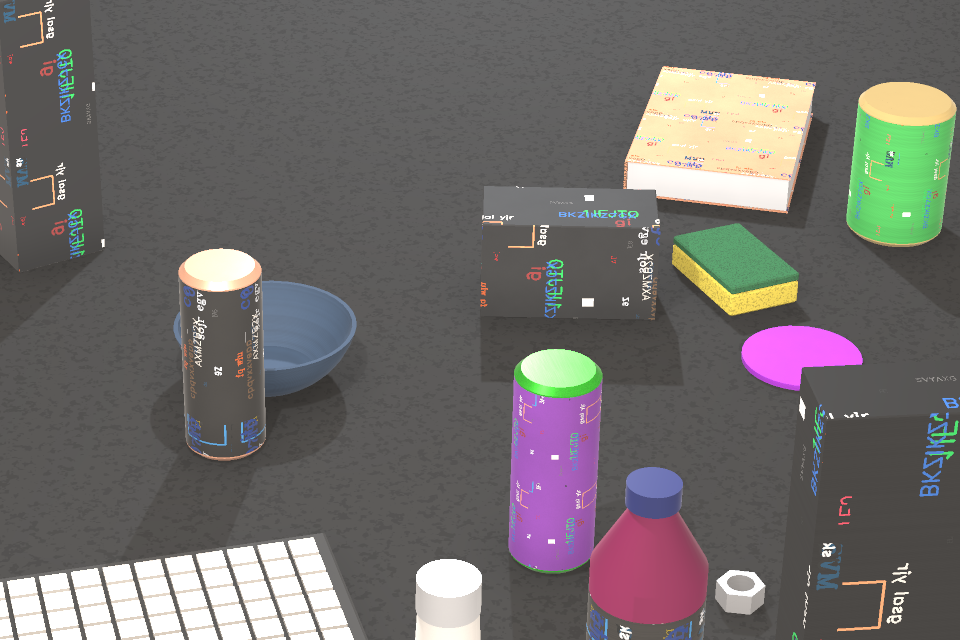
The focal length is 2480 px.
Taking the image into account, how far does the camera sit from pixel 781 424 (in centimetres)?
168.7

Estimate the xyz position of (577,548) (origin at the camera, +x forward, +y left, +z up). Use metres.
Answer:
(1.521, -0.060, -0.140)

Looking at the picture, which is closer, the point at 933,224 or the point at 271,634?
the point at 271,634

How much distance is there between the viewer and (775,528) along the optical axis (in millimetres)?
1578

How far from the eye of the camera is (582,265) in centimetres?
178.6

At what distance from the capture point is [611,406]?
170.3 cm

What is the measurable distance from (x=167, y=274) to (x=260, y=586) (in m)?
0.432

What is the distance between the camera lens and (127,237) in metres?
1.905

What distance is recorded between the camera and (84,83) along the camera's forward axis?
1813 mm

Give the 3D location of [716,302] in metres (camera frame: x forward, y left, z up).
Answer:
(1.829, -0.174, 0.013)

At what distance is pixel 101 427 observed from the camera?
65.59 inches

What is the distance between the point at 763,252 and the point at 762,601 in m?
0.414

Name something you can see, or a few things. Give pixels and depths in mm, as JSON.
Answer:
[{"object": "box", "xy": [569, 253], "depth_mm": 1781}, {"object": "sponge", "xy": [735, 269], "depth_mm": 1828}]

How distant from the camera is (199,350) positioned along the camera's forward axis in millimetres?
1591

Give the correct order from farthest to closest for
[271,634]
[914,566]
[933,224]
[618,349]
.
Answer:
[933,224]
[618,349]
[271,634]
[914,566]

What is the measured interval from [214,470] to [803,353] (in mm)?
434

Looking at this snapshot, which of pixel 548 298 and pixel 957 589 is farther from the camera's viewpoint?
pixel 548 298

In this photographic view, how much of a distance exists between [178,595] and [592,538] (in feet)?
0.844
